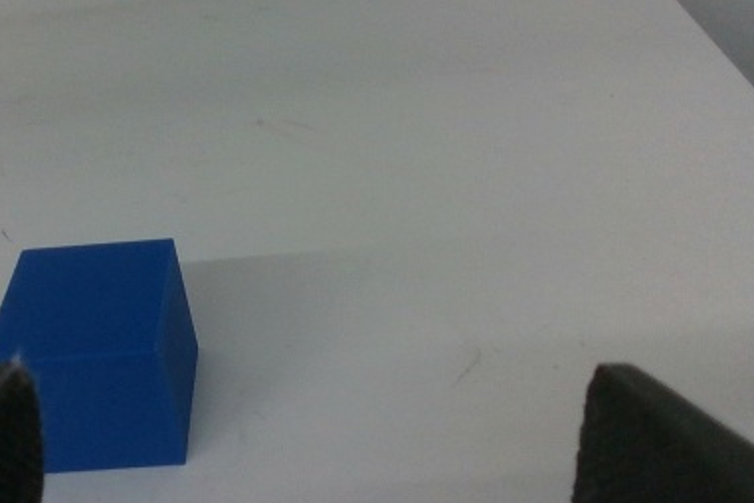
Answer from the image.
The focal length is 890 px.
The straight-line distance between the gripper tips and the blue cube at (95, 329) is 14.7 centimetres.
